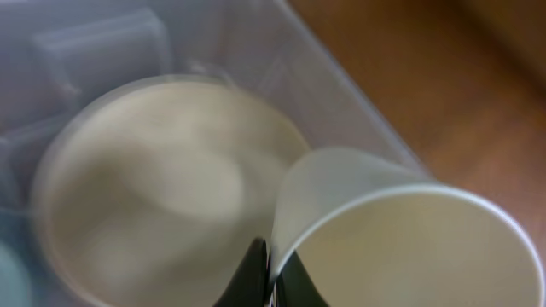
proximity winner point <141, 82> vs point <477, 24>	point <141, 82>
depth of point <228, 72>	14.1 inches
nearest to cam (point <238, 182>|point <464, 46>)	point <238, 182>
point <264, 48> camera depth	11.4 inches
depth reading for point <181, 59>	11.8 inches
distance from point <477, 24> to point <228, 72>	25.8 inches
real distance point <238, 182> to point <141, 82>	5.6 inches
